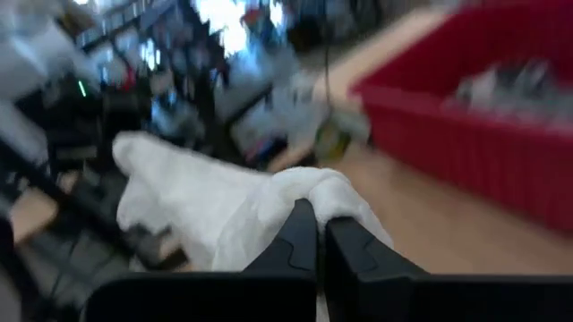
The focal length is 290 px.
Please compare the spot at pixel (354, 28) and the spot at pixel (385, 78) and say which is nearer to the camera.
the spot at pixel (385, 78)
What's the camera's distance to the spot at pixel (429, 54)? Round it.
76 cm
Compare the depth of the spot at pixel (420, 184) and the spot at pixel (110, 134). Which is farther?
the spot at pixel (420, 184)
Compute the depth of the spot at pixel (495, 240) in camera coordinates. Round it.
51 cm
